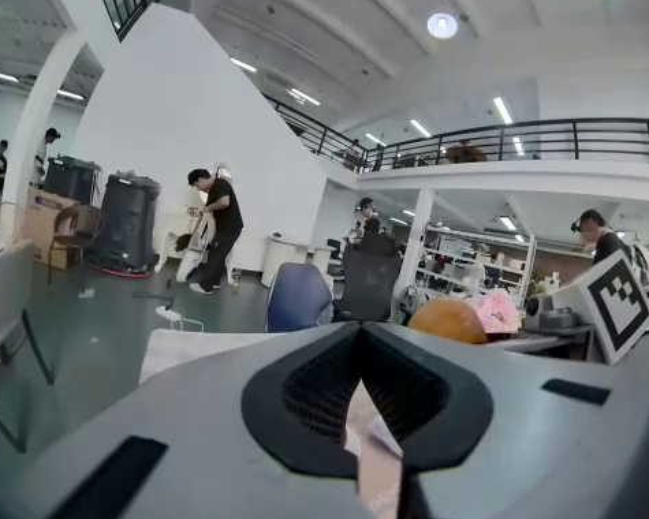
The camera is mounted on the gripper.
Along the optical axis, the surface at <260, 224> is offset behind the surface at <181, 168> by 0.76 m.
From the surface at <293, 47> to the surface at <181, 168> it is 5.08 m.
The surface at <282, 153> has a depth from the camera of 2.92 m.
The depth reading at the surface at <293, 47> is 3.97 m.
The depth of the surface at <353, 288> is 1.62 m.
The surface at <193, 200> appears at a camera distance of 2.46 m.
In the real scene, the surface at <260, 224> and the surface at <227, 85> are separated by 2.10 m, point to point.
